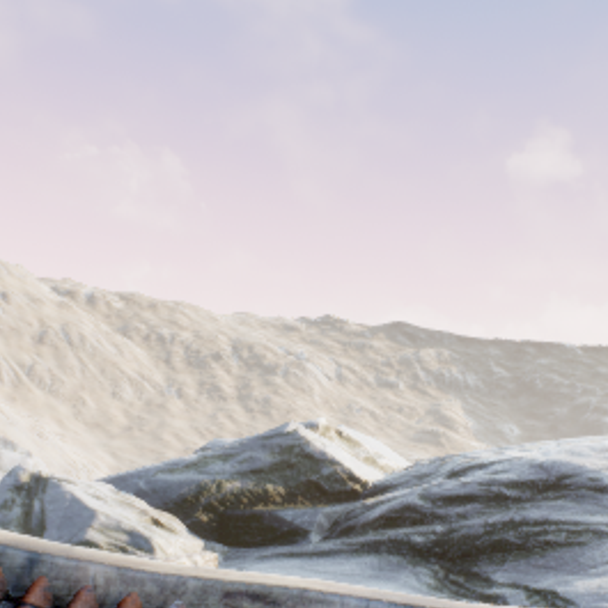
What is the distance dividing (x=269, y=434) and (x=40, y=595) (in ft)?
71.1

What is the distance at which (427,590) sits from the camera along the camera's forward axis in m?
15.5

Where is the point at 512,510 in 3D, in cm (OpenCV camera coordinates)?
(532, 535, 1769)

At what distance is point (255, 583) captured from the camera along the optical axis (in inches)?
99.0

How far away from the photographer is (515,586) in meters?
14.6

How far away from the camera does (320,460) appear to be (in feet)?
77.7

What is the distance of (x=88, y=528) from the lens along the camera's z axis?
17880 millimetres

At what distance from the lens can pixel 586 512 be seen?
16571 millimetres

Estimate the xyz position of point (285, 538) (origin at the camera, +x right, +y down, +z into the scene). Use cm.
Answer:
(-51, 706, 2087)

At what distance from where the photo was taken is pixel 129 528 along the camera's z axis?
59.8 feet

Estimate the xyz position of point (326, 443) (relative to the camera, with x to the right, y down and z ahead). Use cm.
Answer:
(83, 496, 2445)

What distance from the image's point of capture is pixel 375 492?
76.8ft

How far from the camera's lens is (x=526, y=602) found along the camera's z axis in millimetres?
13907

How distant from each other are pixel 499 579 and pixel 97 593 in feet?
47.4
